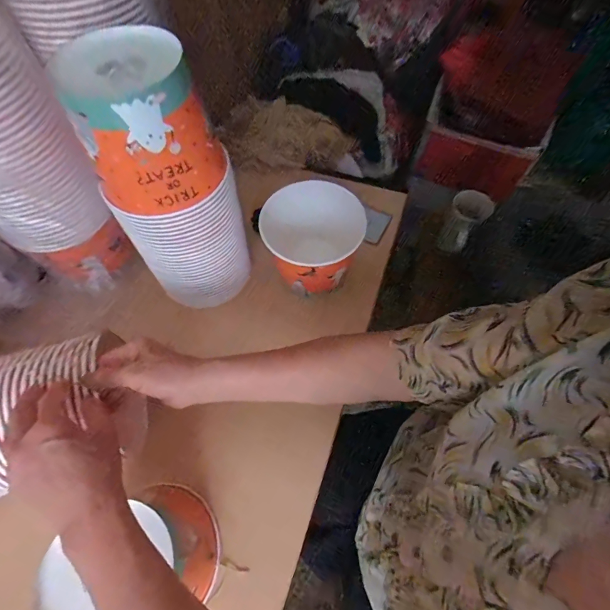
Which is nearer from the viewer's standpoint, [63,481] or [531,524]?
[531,524]

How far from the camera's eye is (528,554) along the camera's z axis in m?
0.234

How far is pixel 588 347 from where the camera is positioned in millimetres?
247

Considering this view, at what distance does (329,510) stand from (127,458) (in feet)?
0.970

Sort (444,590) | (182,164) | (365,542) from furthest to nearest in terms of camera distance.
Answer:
(365,542) > (182,164) > (444,590)

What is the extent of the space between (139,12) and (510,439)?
1.839 feet

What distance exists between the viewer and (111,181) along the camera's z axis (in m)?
0.391

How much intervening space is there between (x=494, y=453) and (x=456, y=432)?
0.052 meters

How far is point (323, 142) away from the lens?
29.86 inches

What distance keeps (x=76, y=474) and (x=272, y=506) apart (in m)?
0.296

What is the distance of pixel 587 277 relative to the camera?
26.9 centimetres

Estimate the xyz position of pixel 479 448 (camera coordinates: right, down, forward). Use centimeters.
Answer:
(14.5, 11.9, 29.7)

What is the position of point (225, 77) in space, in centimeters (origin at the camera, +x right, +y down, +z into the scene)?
(-15.1, -42.8, 67.4)

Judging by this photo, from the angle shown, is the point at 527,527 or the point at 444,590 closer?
the point at 527,527

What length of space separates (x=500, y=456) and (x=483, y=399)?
4.7 centimetres

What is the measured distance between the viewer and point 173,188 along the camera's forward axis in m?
0.401

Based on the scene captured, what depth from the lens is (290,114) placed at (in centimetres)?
71.9

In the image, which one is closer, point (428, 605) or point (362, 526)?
point (428, 605)

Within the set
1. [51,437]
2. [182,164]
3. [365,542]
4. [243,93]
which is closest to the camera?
[51,437]

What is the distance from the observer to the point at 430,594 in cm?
28.0

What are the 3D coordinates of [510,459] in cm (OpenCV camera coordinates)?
(15.5, 11.7, 27.1)

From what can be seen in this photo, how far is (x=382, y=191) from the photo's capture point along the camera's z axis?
76.8 cm

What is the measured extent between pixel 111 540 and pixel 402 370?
1.006ft
